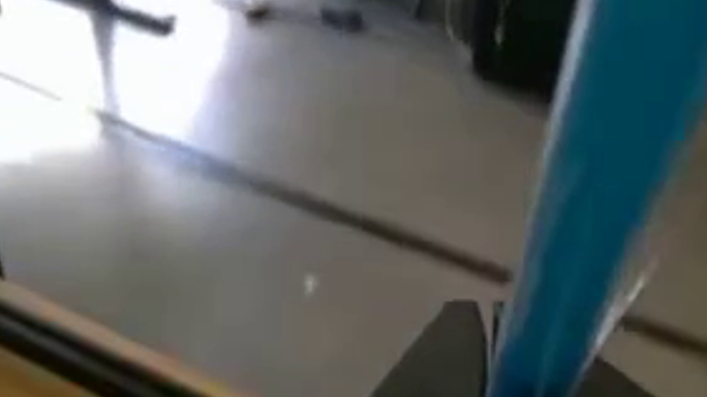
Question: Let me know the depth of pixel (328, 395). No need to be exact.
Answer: 178 cm

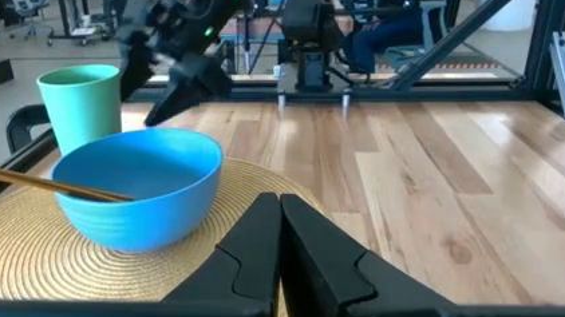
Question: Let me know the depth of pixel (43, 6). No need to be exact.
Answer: 480 cm

